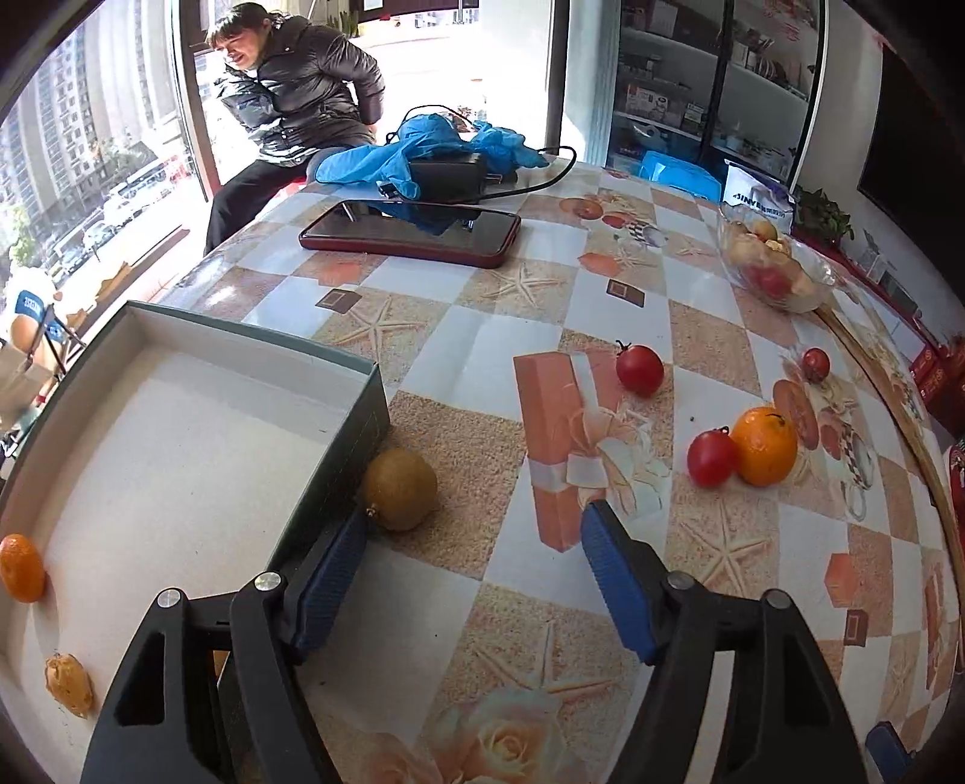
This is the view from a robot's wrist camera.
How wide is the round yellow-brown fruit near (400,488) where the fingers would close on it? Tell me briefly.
25 mm

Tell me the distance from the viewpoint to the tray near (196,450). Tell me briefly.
Maybe 135 mm.

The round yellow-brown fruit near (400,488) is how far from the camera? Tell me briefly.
It's roughly 114 mm from the lens.

